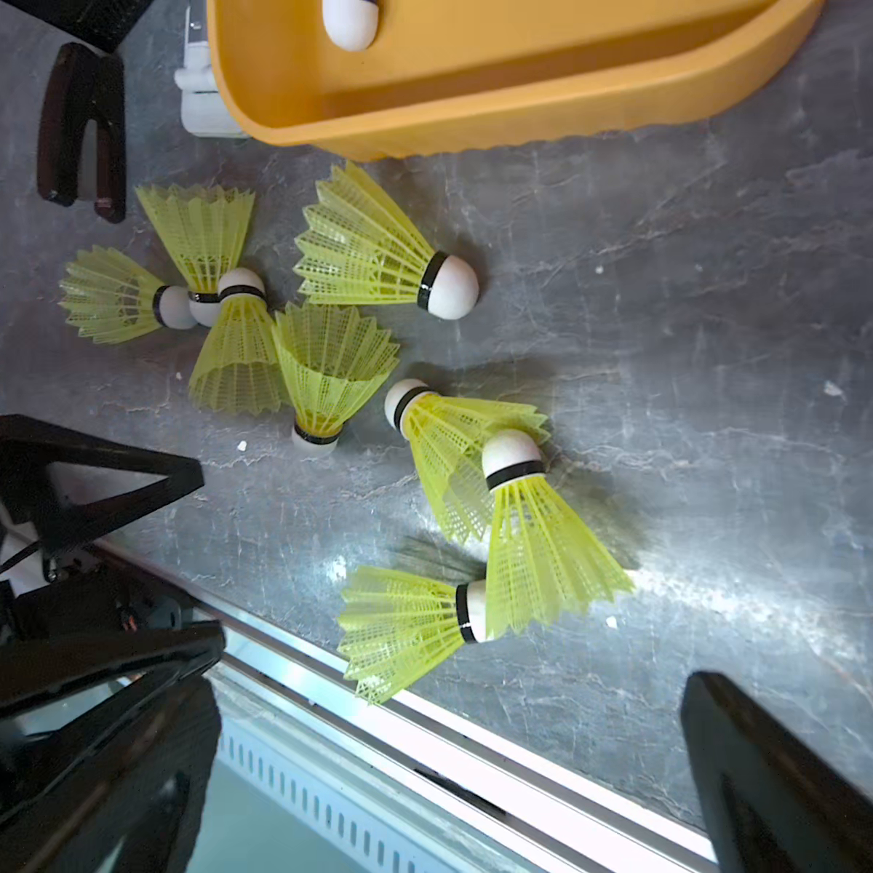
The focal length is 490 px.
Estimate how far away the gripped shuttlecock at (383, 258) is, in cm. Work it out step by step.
Real size ≈ 4.8 cm
Edges: (343, 304), (413, 224)
Size in pixels = √((413 - 343)² + (304 - 224)²) = 106 px
Distance = focal length · real size / size in pixels = 490 · 4.8 / 106 = 22.2 cm
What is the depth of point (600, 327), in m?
0.215
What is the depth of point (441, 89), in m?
0.235
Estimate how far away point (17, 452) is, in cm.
20.8
